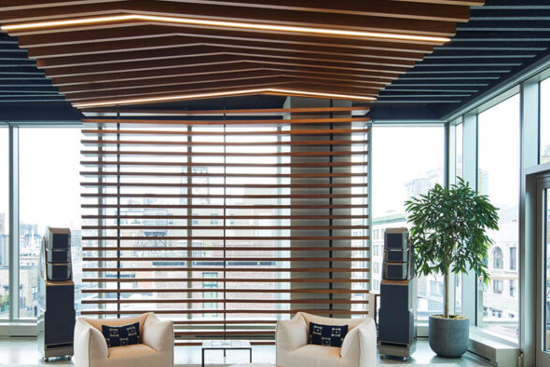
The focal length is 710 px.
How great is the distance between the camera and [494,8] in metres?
6.12

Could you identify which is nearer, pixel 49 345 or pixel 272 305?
pixel 49 345

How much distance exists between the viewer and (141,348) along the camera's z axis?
7129mm

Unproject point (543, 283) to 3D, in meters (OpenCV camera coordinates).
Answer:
(3.09, 1.15, 8.54)

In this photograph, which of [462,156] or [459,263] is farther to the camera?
[462,156]

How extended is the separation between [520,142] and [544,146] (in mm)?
356

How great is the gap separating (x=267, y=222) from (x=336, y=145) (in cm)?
193

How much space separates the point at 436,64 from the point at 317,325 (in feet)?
10.4

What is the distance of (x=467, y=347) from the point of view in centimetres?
938

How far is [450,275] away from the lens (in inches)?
401

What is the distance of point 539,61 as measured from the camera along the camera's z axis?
7.73m

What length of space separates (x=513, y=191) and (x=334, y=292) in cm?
262

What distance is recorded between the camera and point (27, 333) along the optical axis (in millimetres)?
10430

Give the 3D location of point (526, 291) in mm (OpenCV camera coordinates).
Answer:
(2914, 1245, 8600)

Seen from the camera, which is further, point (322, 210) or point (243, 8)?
point (322, 210)

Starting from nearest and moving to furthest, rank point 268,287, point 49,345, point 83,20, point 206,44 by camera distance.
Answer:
point 83,20
point 206,44
point 49,345
point 268,287

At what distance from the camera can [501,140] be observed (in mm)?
9577

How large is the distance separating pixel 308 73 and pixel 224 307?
11.0 feet

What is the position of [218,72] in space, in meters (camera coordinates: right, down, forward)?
(-0.59, -1.17, 7.40)

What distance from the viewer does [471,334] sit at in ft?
32.4

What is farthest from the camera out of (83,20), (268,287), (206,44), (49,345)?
(268,287)

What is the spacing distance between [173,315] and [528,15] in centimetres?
567

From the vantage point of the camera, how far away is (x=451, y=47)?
24.0 ft
